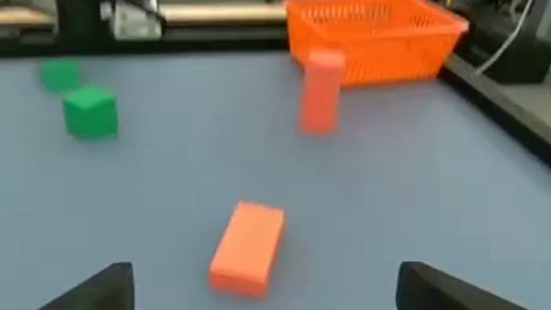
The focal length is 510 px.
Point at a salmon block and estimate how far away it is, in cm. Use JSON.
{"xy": [248, 248], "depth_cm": 27.5}
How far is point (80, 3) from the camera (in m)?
0.510
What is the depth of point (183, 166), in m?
0.367
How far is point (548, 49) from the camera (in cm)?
258.2
